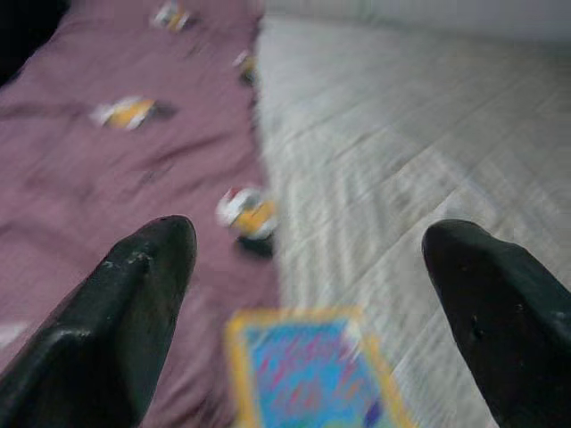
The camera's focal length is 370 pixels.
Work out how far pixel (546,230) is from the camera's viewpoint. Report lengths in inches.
Roughly 23.0in
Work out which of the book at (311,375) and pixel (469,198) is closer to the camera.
The book at (311,375)
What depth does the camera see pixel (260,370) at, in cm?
Roughly 33.5cm
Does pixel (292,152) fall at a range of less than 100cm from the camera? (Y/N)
Y
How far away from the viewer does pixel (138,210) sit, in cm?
Roughly 47.4cm
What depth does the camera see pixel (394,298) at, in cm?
Roughly 45.4cm
